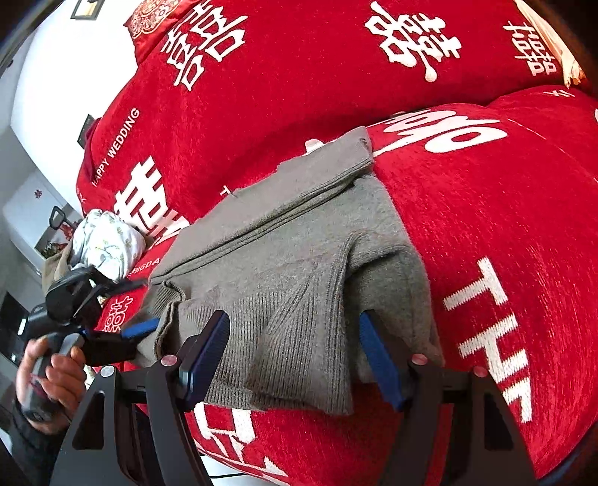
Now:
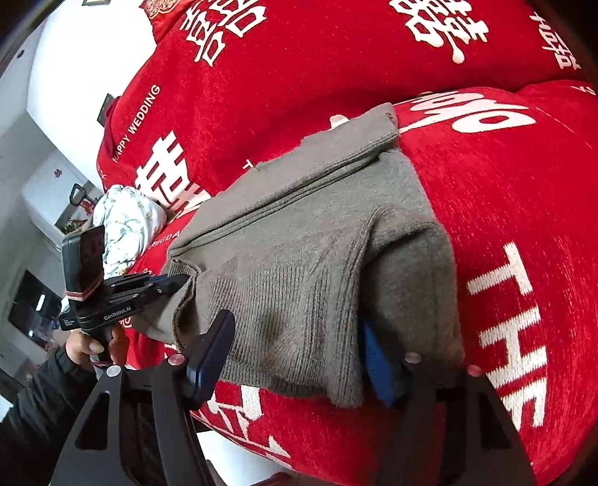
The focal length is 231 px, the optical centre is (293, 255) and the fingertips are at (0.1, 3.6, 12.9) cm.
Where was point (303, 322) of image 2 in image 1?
[287, 343]
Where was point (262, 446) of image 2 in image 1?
[259, 468]
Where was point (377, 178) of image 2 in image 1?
[353, 205]
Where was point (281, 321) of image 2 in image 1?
[268, 344]
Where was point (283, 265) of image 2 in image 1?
[265, 291]
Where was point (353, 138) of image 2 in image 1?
[328, 164]
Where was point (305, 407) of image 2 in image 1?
[297, 426]
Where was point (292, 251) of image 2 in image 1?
[273, 277]
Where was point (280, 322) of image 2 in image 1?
[266, 344]
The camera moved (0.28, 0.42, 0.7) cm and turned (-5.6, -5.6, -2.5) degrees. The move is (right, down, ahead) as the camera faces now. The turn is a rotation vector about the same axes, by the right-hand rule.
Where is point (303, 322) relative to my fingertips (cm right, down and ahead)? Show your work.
Same point in image 1: (287, 343)
Lens distortion: small
Corrected for the turn = (287, 343) rotated by (5.6, 5.6, 2.5) degrees = (306, 318)
Shift in y = 318 - 322 = -4 px, too small to triangulate
Depth by eye ≈ 11.0 cm
Right of the camera = (x - centre x) × depth / focal length = (303 - 293) × 11.0 / 231 = 0.5 cm
Down from the camera = (y - centre y) × depth / focal length = (322 - 255) × 11.0 / 231 = 3.2 cm
Offset = (right, down, depth) - fingertips = (0.5, 3.2, 11.0) - (0.1, 3.6, 12.9) = (0.4, -0.4, -1.9) cm
Is that point where the fingertips would close? yes
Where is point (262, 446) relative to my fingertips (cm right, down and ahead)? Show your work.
Same point in image 1: (259, 468)
Lens distortion: too large to triangulate
Depth by eye ≈ 14.1 cm
Right of the camera ≈ -2.5 cm
Down from the camera ≈ 15.8 cm
Offset = (right, down, depth) - fingertips = (-2.5, 15.8, 14.1) - (0.1, 3.6, 12.9) = (-2.6, 12.2, 1.2) cm
Is that point where the fingertips would close? no
